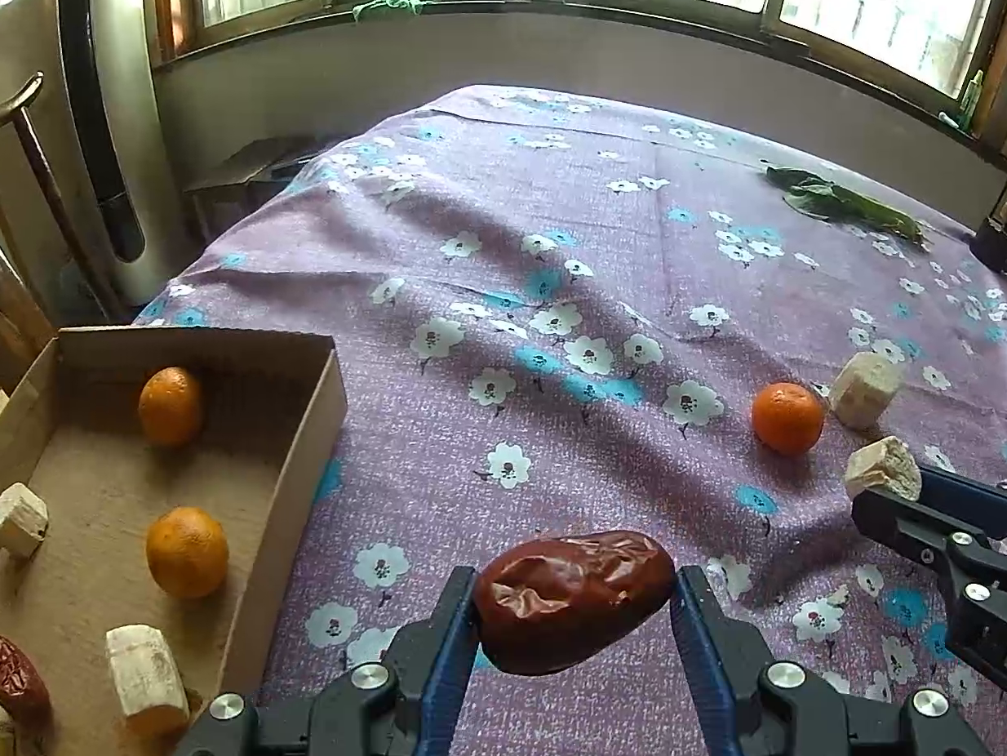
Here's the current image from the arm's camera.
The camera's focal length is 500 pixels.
**Let's figure out how wide the wrinkled red date at 574,600 is. Measure in millimeters.**
28 millimetres.

**Could you estimate how far the cardboard box at 299,460 is from the camera? Measure in millimeters.**
155 millimetres.

**How far is the wrinkled red date at 574,600 from me, looking through this camera? Measure in millimeters.**
97 millimetres.

